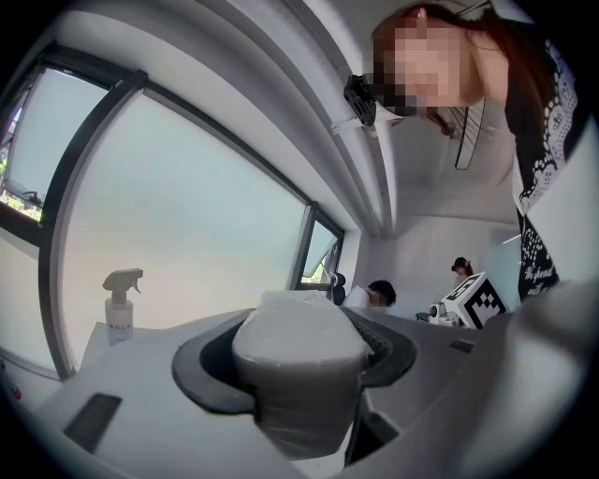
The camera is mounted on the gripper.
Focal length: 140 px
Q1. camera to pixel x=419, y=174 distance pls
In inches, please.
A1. 83.8 inches.

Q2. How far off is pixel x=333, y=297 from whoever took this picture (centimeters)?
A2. 132.2 centimeters.

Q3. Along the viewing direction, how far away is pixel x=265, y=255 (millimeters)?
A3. 1096 millimeters.

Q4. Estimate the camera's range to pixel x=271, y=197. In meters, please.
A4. 1.107 meters.

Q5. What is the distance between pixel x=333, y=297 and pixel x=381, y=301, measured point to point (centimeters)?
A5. 45.8 centimeters.

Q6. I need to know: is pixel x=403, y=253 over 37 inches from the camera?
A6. Yes.

